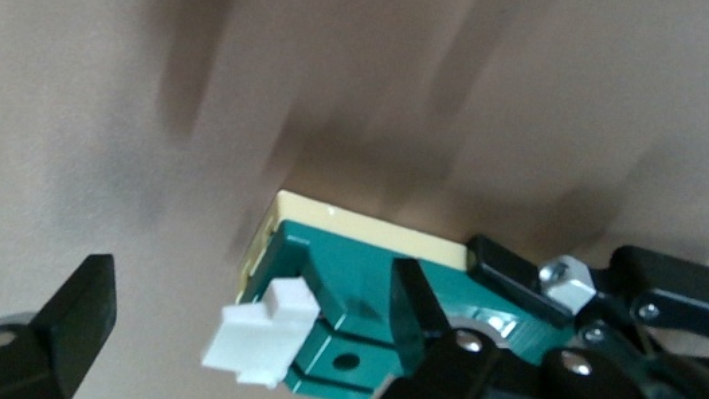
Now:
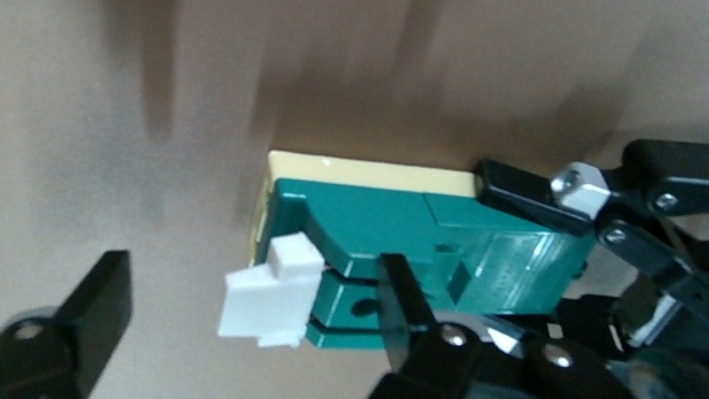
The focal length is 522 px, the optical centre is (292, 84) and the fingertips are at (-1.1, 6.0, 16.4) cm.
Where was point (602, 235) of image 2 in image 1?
[581, 332]
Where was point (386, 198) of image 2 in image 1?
[382, 257]
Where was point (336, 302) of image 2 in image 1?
[320, 352]
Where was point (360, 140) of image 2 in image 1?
[367, 195]
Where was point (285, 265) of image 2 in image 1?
[281, 307]
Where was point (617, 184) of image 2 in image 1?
[603, 285]
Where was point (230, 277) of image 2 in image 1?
[227, 309]
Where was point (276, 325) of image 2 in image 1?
[259, 364]
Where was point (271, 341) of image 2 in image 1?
[250, 379]
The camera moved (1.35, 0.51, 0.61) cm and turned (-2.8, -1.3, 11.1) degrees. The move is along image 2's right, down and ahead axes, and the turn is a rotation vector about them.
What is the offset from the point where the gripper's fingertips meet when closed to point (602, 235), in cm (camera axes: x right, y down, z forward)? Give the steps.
In image 1: (581, 332)
Lens distortion: small
Without the rotation = (581, 332) rotated by (2.8, 1.3, -11.1) degrees = (631, 244)
Shift in x = 631 - 602 = 29 px
Pixels from centre = 631 - 292 = 339 px
Depth = (focal length · move right - pixels from centre · move ahead) / shift = (522 · 1.35 - 339 · 0.61) / 29 = (704.7 - 206.79) / 29 = 497.91 / 29 = 17.2 cm
Right of the camera ≈ 10.4 cm
Down from the camera ≈ 5.1 cm
Offset = (right, down, depth) - fingertips = (10.4, 5.1, 17.2) - (-1.1, 6.0, 16.4) = (11.5, -0.9, 0.8) cm
Would the fingertips close on that exact spot? no
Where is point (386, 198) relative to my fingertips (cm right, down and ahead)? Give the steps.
In image 1: (382, 257)
Lens distortion: small
Without the rotation = (382, 257) rotated by (2.8, 1.3, -11.1) degrees = (422, 209)
Shift in x = 422 - 386 = 36 px
Pixels from centre = 422 - 292 = 130 px
Depth = (focal length · move right - pixels from centre · move ahead) / shift = (522 · 1.35 - 130 · 0.61) / 36 = (704.7 - 79.3) / 36 = 625.4 / 36 = 17.4 cm
Right of the camera = (x - centre x) · depth / focal length = (386 - 292) · 17.4 / 522 = 3.1 cm
Down from the camera = (y - centre y) · depth / focal length = (198 - 84) · 17.4 / 522 = 3.8 cm
Offset = (right, down, depth) - fingertips = (3.1, 3.8, 17.4) - (-1.1, 6.0, 16.4) = (4.2, -2.2, 1.0) cm
Would the fingertips close on that exact spot? no
